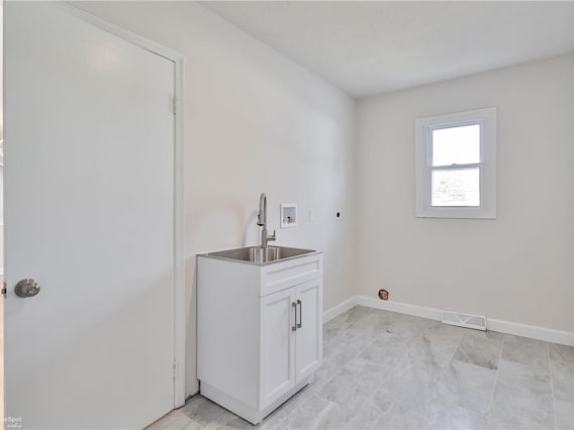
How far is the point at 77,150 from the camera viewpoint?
1519 millimetres

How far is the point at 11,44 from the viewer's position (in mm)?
1320

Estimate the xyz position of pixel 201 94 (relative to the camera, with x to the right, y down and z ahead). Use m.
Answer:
(-0.55, -0.78, 2.09)

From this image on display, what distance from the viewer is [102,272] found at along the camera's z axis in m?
1.62

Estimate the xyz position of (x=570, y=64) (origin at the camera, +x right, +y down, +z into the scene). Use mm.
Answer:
(2477, -1319, 2718)

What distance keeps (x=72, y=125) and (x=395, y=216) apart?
10.4ft

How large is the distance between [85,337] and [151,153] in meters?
0.98

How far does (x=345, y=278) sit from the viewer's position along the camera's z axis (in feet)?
12.2

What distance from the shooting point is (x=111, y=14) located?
5.45 ft

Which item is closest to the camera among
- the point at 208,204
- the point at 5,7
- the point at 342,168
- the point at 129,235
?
the point at 5,7

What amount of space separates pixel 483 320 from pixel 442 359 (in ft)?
3.15

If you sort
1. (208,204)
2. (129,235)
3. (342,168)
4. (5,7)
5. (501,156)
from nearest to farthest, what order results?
(5,7) → (129,235) → (208,204) → (501,156) → (342,168)

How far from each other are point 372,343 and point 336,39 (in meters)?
2.57

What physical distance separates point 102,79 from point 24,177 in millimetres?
592

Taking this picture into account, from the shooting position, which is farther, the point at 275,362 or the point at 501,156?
the point at 501,156

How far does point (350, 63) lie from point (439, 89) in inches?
44.7

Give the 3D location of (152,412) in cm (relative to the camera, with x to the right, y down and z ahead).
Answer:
(-75, 111, 183)

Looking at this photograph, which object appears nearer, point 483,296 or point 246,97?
point 246,97

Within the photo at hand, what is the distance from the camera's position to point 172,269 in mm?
1942

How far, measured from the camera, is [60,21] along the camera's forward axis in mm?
1453

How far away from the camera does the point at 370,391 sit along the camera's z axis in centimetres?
209

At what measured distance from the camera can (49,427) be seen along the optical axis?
144cm
